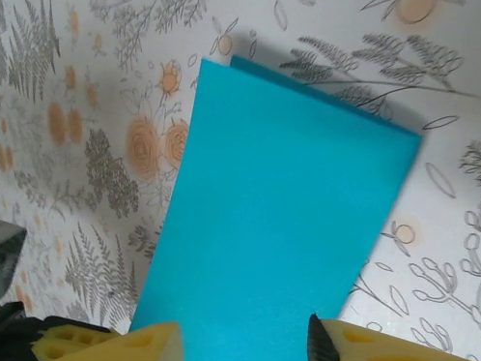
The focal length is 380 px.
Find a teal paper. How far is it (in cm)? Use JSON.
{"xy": [291, 176], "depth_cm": 15.4}
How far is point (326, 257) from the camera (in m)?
0.156
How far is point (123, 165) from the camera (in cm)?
27.0
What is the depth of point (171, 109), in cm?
22.0
